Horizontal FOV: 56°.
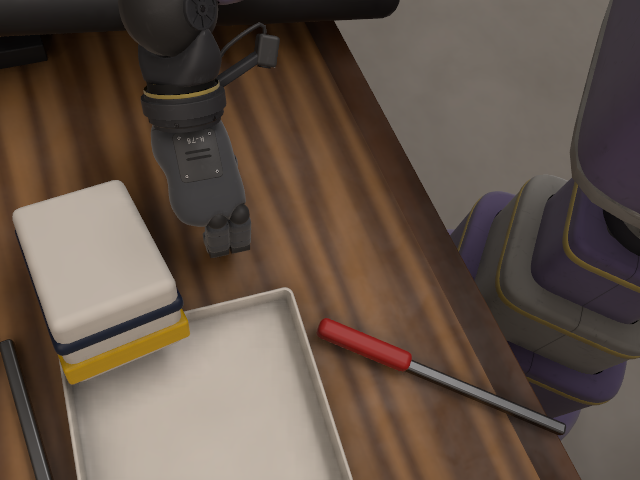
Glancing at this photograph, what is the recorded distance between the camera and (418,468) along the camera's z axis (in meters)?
0.515

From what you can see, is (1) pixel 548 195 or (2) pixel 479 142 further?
(2) pixel 479 142

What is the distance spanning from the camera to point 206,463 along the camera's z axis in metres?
0.485

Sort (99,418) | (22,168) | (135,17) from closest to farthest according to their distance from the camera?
(135,17), (99,418), (22,168)

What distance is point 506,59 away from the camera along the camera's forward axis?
200.7 centimetres

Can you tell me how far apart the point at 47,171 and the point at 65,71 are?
124 mm

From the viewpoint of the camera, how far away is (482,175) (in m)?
1.777

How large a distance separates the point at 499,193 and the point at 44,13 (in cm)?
89.2

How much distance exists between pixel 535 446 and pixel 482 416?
5.4 centimetres

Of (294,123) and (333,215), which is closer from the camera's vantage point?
(333,215)

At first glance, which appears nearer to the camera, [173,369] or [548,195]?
[173,369]

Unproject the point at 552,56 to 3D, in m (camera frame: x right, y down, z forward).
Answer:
(0.801, -0.632, 2.053)

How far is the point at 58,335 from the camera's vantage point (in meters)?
0.406

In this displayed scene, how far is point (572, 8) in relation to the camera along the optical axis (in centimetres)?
218.2

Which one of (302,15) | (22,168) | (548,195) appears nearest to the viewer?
(22,168)

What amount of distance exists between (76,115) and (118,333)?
282 mm

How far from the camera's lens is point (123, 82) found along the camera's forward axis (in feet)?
2.087

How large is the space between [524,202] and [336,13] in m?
0.517

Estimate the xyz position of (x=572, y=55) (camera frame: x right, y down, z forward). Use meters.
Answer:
(0.878, -0.641, 2.073)

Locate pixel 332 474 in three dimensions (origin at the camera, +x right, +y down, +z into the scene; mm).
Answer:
(10, 196, 498)

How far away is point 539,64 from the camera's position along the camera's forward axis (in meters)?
2.025

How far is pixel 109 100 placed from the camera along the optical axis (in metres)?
0.623

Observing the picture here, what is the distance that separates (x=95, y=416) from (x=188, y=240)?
17.6cm
